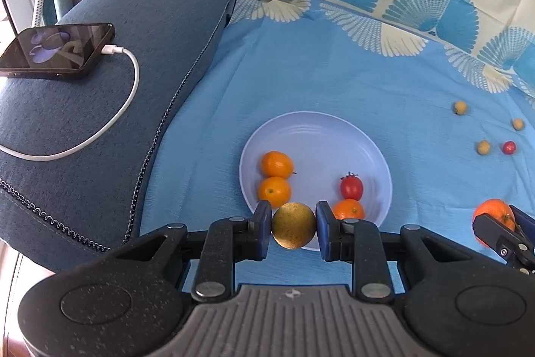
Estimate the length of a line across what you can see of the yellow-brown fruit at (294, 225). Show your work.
True size: about 2.3 cm
Endpoints: (294, 202), (294, 249)
Apparent size = 249 - 202 = 47 px
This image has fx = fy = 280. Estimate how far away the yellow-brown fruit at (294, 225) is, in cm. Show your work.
Distance from the camera = focal length * true size / apparent size = 280 * 2.3 / 47 = 13.7 cm
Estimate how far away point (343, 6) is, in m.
0.583
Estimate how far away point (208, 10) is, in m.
0.410
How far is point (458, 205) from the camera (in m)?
0.369
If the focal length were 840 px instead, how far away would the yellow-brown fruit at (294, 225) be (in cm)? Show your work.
Distance from the camera = focal length * true size / apparent size = 840 * 2.3 / 47 = 41.1 cm
